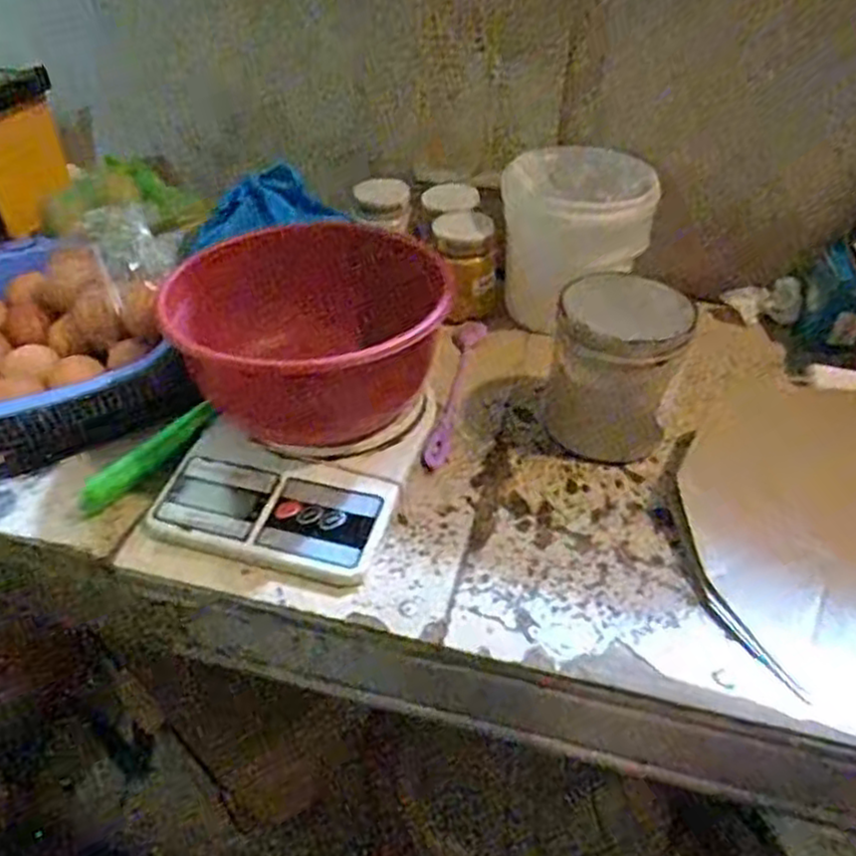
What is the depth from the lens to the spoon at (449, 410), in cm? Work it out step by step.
Edges: (474, 321), (428, 471)
True span across the line of sight ≈ 12.5 cm
Span in pixels = √((474 - 428)² + (471 - 321)²) = 157 px
Focal length ≈ 740 px
Distance from the camera = focal length · true span / span in pixels = 740 · 12.5 / 157 = 58.9 cm
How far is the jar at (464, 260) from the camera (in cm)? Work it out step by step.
Edges: (461, 211), (473, 320)
True span across the line of sight ≈ 9.6 cm
Span in pixels = √((473 - 461)² + (320 - 211)²) = 110 px
Distance from the camera = focal length · true span / span in pixels = 740 · 9.6 / 110 = 64.6 cm
